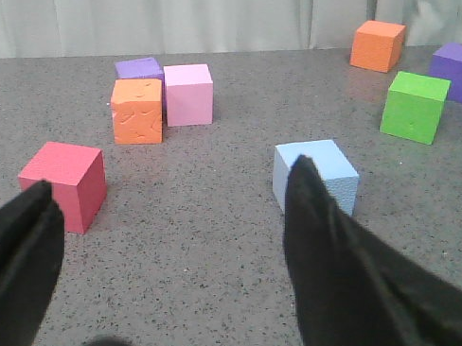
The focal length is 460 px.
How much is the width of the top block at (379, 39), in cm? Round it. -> 8 centimeters
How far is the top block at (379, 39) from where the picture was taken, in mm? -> 720 millimeters
